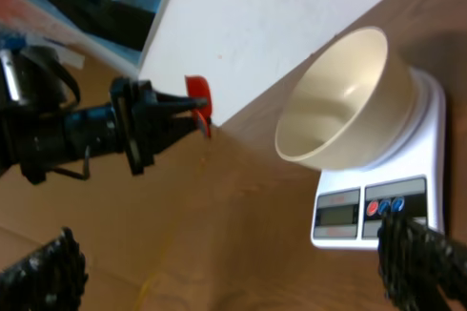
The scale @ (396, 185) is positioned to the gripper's right.
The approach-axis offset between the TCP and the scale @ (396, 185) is 0.174 metres.
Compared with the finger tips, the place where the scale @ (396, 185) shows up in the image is higher.
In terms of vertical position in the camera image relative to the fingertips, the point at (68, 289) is further down.
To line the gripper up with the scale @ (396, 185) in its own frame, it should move 0.166 metres right and 0.090 metres down.
